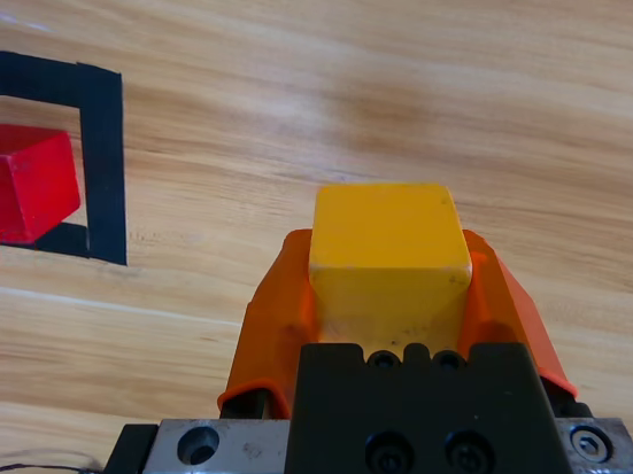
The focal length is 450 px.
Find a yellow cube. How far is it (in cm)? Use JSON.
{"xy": [387, 254], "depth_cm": 12.1}
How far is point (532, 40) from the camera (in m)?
0.194
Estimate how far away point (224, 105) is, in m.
0.205
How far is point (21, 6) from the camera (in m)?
0.187
